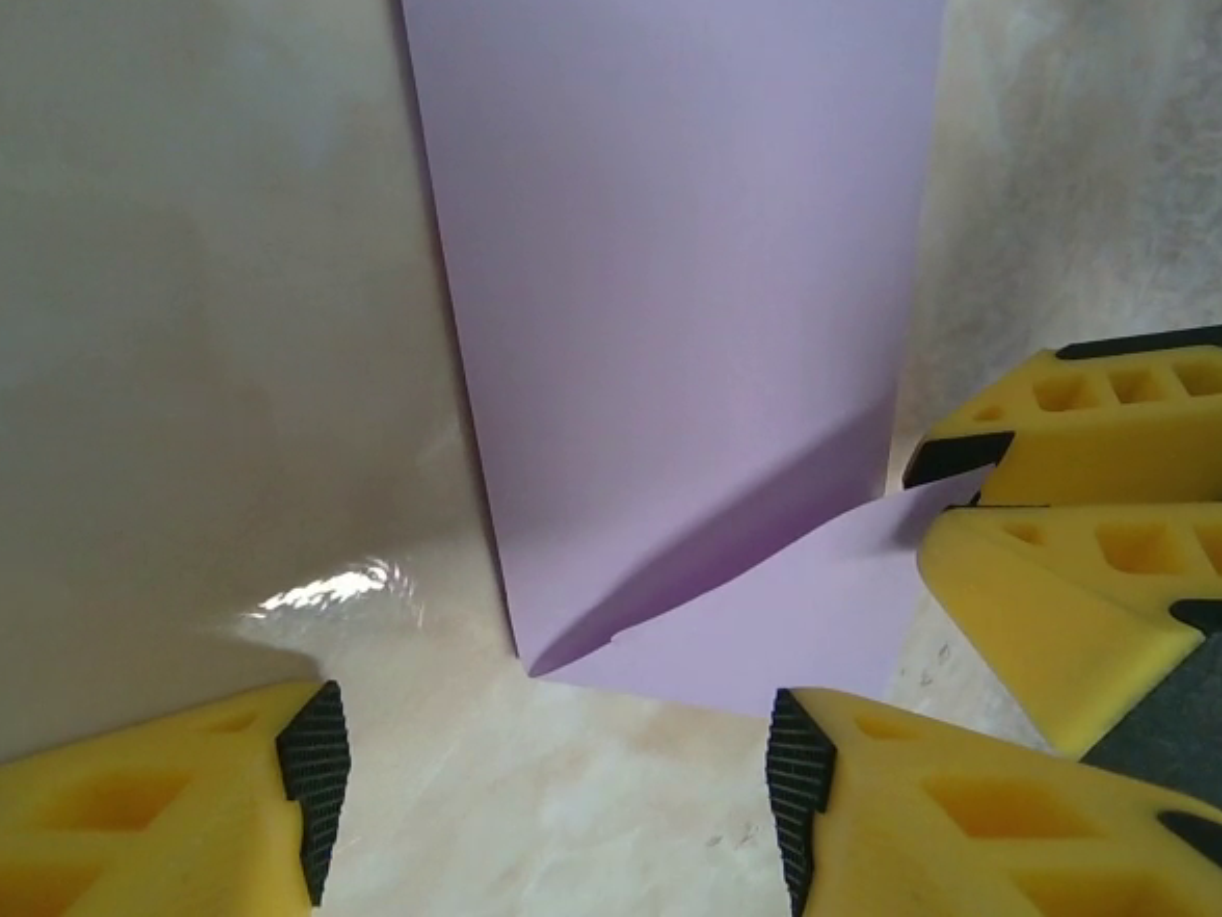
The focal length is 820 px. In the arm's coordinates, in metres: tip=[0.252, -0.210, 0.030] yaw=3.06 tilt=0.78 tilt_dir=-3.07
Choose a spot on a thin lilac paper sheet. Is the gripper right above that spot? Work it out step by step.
Thin lilac paper sheet: pixel (678, 107)
Where the gripper would land: (459, 654)
Error right in the image ≈ 0.037 m
Error up in the image ≈ 0.067 m
Image right, in the arm's axes = (cos(yaw), sin(yaw)) = (cos(3.06), sin(3.06)) = (-0.997, 0.082)
Image up, in the arm's axes = (-sin(yaw), cos(yaw)) = (-0.082, -0.997)
Move = error right × image right + error up × image up = 0.037 × (-0.997, 0.082) + 0.067 × (-0.082, -0.997) = (-0.042, -0.064) m
New position = tip + move = (0.252, -0.210) + (-0.042, -0.064) = (0.210, -0.274) m
Length of the move = √((-0.042)² + (-0.064)²) = 0.077 m
Lined up (within 0.02 m)? 0.077 ≥ 0.02, so no
